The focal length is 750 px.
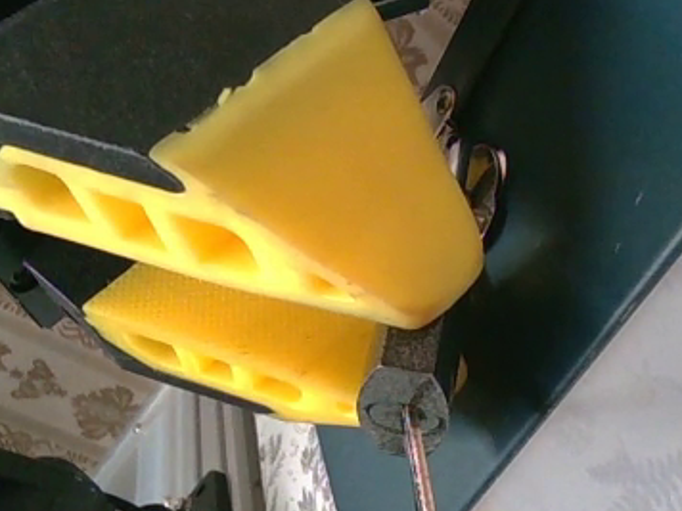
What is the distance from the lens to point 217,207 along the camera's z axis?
0.089m

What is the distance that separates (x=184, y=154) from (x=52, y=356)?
0.672 metres

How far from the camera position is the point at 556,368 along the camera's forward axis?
0.372ft

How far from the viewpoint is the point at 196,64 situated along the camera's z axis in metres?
0.094

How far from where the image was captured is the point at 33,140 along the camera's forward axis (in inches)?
3.67

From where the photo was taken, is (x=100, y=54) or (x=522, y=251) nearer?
(x=100, y=54)

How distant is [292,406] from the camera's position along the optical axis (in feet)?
0.441

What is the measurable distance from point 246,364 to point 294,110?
51mm

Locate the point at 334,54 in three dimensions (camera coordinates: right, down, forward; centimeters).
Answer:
(-0.1, -2.5, 9.5)

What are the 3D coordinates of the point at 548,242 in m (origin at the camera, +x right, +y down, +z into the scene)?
(0.034, -0.002, 0.119)

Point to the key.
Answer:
(422, 492)

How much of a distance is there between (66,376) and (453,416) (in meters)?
0.647

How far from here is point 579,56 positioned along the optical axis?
0.122m

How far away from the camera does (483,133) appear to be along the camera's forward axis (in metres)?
0.143

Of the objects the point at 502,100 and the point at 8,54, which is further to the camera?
the point at 502,100

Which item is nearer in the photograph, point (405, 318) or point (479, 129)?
point (405, 318)

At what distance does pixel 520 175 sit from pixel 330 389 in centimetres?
4.9

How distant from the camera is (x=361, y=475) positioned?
6.22 inches
